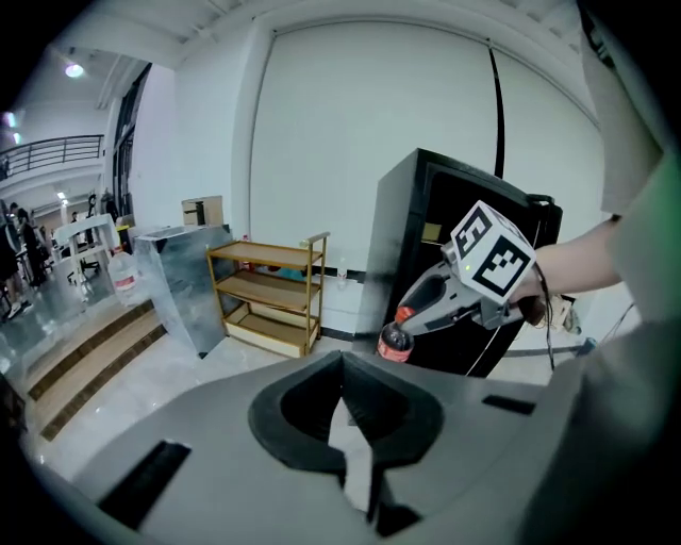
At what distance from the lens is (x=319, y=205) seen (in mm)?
1051

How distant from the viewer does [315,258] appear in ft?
2.946

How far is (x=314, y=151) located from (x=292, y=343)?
1251mm

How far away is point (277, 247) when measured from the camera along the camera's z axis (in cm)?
100.8

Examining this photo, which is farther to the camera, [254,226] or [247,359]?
[254,226]

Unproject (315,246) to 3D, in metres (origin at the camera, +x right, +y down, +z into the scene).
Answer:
(-0.172, -0.181, 1.098)

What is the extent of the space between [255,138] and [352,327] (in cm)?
161.9

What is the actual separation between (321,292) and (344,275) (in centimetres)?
19.4

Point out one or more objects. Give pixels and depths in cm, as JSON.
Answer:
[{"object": "shelf", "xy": [267, 254], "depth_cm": 84.7}]

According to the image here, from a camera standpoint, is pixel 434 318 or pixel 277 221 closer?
pixel 434 318

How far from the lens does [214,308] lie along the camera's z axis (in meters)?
0.948

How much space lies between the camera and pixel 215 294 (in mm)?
943

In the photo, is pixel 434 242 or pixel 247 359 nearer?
pixel 434 242

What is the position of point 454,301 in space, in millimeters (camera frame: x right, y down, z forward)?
(137, 35, 167)

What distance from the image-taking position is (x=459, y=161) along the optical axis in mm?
219

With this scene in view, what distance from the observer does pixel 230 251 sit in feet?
2.793

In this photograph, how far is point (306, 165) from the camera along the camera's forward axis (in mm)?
962

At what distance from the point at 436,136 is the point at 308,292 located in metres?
1.228
